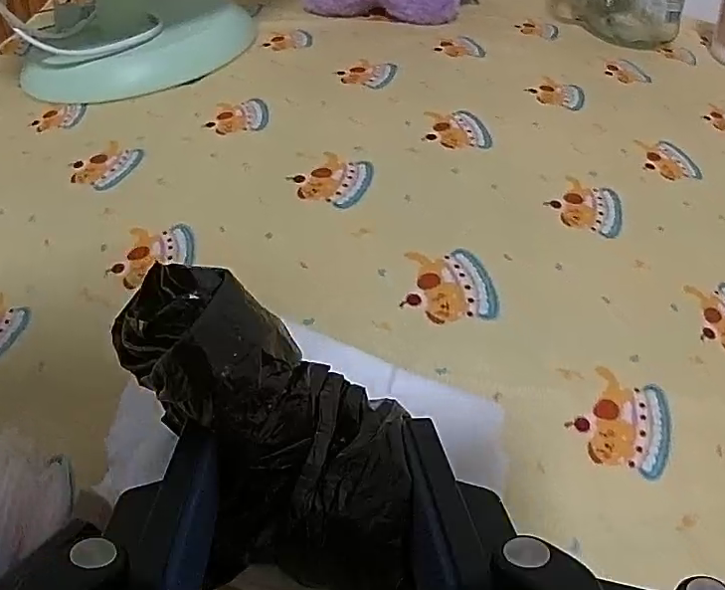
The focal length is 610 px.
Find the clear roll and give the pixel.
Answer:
[15,494]

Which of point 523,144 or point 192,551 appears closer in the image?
point 192,551

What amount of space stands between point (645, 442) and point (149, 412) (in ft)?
0.499

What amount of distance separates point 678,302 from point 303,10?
36.0 cm

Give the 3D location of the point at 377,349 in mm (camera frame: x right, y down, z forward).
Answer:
(5, 18, 205)

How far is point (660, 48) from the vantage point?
420 millimetres

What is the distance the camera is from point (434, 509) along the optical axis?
92 mm

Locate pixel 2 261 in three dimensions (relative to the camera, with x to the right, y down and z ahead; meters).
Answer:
(-0.156, -0.014, 0.235)

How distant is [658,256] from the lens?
0.792 feet

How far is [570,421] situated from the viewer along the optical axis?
185 millimetres

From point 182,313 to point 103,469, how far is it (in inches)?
3.54

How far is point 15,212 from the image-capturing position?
0.259 m

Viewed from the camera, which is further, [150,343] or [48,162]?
[48,162]

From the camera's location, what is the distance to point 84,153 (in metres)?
0.293

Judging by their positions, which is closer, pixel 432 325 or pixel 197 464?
pixel 197 464

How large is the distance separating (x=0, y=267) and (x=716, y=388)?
0.289m

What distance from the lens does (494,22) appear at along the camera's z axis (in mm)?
429

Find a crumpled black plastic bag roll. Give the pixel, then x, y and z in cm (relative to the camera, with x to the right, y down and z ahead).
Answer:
(234, 375), at (-2.2, 1.4, 10.6)

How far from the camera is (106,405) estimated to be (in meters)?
0.186
